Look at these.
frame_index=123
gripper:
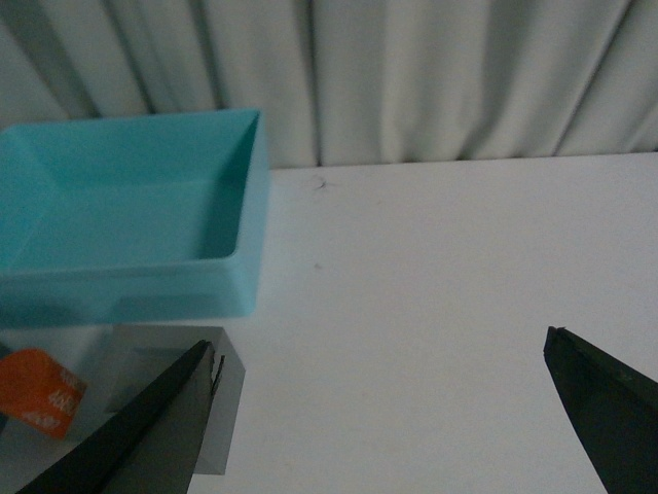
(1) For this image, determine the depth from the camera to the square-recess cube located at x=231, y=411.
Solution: Roughly 353 mm
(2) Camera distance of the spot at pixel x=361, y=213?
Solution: Roughly 518 mm
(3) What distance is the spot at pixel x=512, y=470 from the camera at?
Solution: Roughly 325 mm
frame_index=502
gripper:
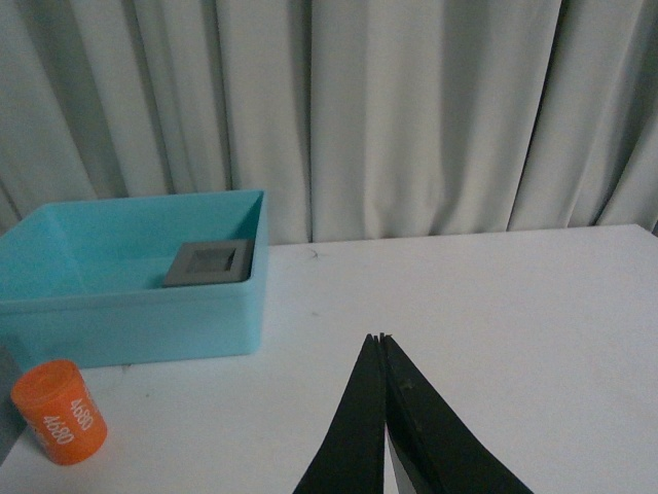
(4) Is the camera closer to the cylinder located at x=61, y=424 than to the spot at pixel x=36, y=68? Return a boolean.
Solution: True
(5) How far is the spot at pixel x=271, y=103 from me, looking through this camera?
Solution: Roughly 539 mm
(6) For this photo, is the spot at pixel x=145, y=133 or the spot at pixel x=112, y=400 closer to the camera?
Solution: The spot at pixel x=112, y=400
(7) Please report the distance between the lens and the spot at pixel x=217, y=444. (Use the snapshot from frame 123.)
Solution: Roughly 317 mm
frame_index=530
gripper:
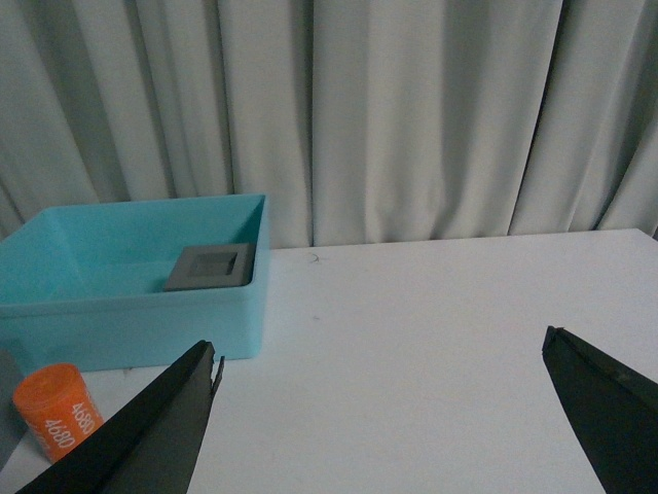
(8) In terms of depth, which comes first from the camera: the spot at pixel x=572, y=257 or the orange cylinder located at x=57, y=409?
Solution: The orange cylinder located at x=57, y=409
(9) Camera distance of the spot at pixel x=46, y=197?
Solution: Roughly 595 mm
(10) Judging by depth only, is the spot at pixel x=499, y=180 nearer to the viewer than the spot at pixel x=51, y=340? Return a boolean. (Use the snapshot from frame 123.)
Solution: False
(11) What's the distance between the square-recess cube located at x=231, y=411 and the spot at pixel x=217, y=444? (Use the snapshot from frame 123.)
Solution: Roughly 38 mm
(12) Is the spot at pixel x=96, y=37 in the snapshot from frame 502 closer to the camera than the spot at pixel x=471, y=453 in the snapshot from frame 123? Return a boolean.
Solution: False
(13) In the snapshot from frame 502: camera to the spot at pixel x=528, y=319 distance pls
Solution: Roughly 505 mm
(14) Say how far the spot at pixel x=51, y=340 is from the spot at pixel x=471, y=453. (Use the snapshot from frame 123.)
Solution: Roughly 418 mm
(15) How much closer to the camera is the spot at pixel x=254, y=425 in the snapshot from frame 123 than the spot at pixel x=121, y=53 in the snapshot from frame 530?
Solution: 137 mm
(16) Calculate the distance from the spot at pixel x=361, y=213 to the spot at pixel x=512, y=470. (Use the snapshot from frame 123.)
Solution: Roughly 314 mm
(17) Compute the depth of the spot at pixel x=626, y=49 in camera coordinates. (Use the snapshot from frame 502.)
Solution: Roughly 514 mm
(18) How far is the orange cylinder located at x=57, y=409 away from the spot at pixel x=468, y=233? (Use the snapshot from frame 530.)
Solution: Roughly 599 mm
